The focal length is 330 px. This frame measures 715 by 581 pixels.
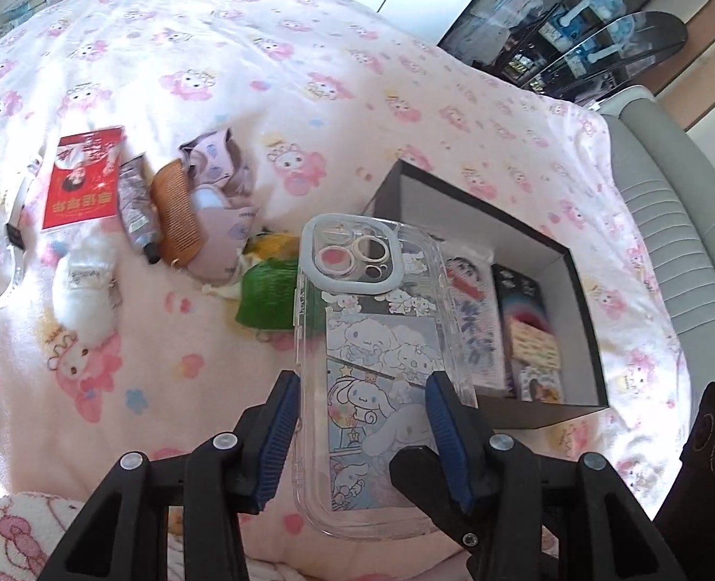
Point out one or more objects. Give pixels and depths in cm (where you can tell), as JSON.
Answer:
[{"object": "brown comb", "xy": [178, 214], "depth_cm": 27.9}, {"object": "green packet", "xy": [268, 298], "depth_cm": 26.9}, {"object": "white fluffy charm", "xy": [84, 289], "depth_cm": 20.0}, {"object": "bed", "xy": [307, 81], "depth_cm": 47.2}, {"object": "small tube", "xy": [134, 204], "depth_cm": 25.6}, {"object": "red card", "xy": [80, 177]}]

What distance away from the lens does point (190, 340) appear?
0.251m

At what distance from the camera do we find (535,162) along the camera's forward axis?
29.15 inches

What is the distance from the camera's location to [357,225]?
0.167 metres

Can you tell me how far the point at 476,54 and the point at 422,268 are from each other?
6.584 ft

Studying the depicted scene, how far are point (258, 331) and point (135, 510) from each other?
0.243m

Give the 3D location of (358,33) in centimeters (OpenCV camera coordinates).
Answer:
(0.0, -65.1, 64.4)

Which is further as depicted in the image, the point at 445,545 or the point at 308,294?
the point at 445,545

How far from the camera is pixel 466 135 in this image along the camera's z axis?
649 mm

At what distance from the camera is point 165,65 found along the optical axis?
1.152ft

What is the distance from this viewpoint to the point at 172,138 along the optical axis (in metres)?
0.317

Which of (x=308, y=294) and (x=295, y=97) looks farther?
(x=295, y=97)

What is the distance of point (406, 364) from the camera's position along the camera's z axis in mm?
130

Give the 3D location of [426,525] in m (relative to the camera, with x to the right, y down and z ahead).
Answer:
(0.026, 0.088, 0.099)

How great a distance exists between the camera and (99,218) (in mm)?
242

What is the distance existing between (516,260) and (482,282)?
104mm

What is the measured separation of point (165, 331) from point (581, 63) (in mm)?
2335

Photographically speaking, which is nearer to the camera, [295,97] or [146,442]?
[146,442]
